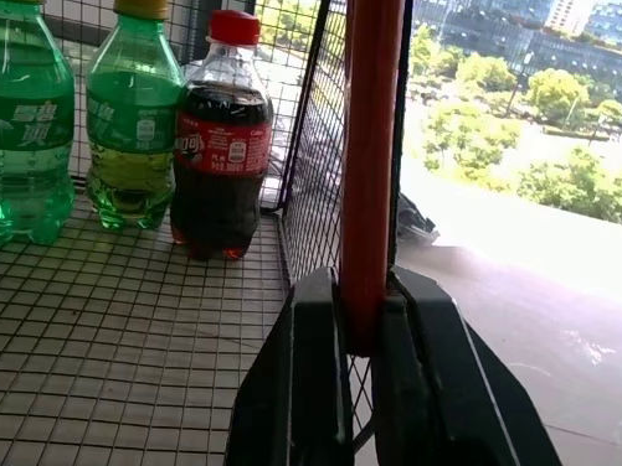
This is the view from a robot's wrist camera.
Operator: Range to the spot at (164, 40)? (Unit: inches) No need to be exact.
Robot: 12
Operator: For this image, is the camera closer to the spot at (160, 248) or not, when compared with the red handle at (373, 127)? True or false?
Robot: False.
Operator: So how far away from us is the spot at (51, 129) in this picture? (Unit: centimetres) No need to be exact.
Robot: 29
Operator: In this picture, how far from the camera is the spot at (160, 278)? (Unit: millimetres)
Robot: 317
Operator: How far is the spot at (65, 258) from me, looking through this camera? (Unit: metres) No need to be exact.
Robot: 0.31
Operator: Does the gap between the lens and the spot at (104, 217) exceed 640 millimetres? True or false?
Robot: False.
